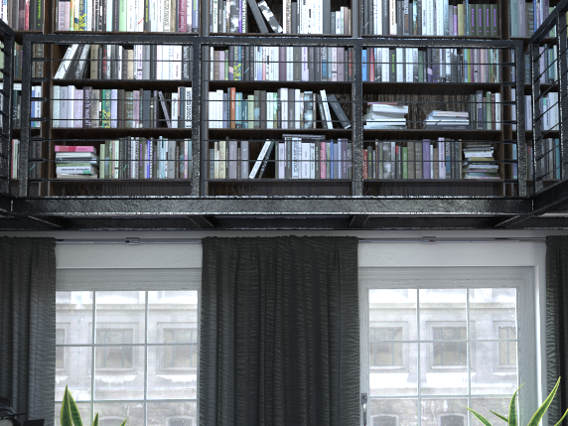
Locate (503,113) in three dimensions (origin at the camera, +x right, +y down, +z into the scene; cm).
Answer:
(136, -61, 535)

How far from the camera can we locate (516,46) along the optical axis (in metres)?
4.56

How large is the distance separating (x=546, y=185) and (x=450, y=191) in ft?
1.96

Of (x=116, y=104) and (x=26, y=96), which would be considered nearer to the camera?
(x=26, y=96)

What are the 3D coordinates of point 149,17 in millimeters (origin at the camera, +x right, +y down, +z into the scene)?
(-787, -1153, 5320)

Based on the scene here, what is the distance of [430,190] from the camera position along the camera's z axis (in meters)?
5.42

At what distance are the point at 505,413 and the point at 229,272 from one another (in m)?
1.94

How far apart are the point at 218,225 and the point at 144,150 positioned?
2.05ft

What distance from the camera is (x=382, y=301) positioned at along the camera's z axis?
551 centimetres

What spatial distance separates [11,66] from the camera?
4.55 m

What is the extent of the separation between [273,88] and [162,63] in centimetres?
67

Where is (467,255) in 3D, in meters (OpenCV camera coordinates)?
(1.14, 0.26, 5.38)

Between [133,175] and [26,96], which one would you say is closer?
[26,96]

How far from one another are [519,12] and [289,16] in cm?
140

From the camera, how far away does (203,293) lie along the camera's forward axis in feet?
17.5

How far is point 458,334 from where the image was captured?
5.47 metres

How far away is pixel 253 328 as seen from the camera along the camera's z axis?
529 cm

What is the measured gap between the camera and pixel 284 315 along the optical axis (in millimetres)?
5289

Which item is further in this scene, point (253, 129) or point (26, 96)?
point (253, 129)

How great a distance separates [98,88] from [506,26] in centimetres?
250

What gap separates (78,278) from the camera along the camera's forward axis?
5.56 metres
